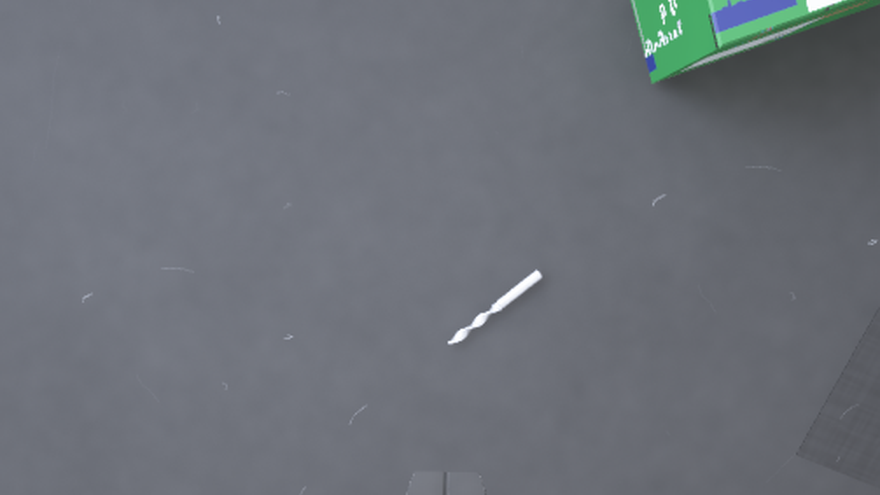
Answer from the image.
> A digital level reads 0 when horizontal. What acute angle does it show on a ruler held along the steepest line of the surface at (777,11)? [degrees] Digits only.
0
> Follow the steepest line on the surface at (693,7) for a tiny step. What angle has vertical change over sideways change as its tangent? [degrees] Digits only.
90
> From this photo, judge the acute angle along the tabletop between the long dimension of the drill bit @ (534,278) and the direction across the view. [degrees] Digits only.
39
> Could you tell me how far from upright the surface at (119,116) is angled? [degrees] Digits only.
90
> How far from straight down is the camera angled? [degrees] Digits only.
6
